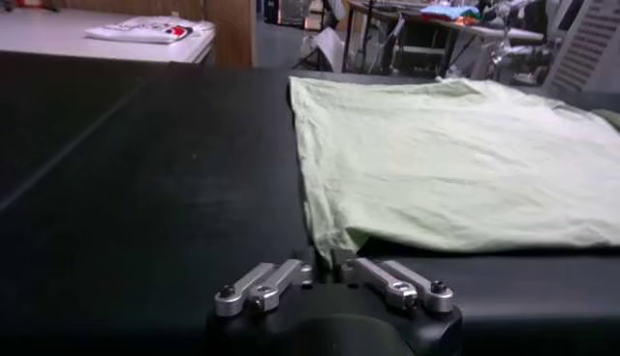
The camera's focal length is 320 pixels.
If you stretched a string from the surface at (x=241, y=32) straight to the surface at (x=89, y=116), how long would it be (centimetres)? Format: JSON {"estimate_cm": 77.3}
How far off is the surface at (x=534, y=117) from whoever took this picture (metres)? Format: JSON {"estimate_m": 0.551}
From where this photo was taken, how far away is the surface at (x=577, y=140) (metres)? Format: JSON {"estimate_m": 0.478}
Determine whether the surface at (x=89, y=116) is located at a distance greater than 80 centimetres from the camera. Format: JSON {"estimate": false}
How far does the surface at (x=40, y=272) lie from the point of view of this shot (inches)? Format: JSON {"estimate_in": 8.3}
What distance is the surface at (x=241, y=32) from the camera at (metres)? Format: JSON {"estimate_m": 1.064}
